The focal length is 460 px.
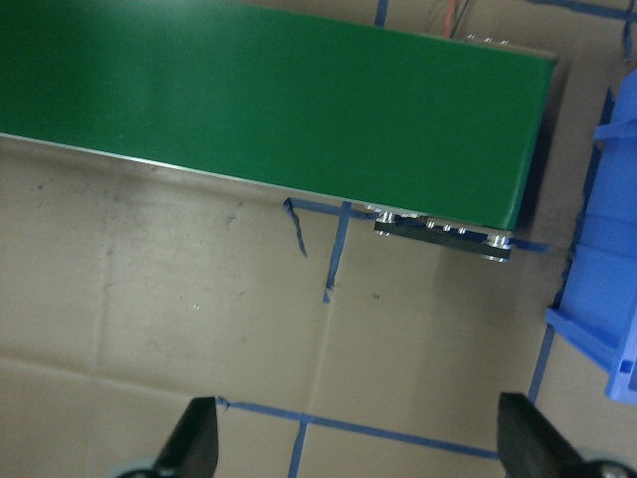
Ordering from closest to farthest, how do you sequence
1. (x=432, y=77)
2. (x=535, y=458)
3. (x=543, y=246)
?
(x=535, y=458) → (x=432, y=77) → (x=543, y=246)

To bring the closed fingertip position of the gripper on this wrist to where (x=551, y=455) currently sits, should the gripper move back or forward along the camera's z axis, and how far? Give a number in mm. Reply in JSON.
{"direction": "back", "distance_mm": 49}

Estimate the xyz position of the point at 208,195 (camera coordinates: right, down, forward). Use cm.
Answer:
(-11.9, -4.6, 49.2)

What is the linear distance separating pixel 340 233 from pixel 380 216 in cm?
5.9

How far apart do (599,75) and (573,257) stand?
0.18 m

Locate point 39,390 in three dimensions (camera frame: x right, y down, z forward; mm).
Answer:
(-327, 177, 536)

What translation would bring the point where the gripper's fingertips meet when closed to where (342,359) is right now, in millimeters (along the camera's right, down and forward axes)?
(13, 76, 350)

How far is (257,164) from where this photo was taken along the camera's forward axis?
0.42 metres

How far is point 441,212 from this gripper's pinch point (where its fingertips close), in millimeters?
281

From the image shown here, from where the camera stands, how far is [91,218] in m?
0.50

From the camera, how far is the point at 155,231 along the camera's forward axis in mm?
501

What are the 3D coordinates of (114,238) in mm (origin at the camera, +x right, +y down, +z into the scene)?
(-224, -1, 505)

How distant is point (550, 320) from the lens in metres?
0.47

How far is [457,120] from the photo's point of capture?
0.40 m

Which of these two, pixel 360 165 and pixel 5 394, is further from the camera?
pixel 5 394

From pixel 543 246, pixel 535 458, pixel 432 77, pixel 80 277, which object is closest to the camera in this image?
pixel 535 458

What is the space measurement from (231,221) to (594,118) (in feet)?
1.26

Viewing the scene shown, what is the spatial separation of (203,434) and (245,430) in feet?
1.42

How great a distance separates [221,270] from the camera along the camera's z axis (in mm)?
503

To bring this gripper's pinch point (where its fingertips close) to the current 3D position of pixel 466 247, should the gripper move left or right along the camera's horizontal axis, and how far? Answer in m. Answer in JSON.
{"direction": "right", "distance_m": 0.120}

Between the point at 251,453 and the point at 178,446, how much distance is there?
462mm

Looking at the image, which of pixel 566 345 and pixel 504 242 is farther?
pixel 566 345

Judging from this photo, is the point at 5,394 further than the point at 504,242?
Yes

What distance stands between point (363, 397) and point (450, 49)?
0.36 metres

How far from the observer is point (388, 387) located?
1.678 ft

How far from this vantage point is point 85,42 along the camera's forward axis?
1.339 ft

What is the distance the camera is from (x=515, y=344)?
0.50 m
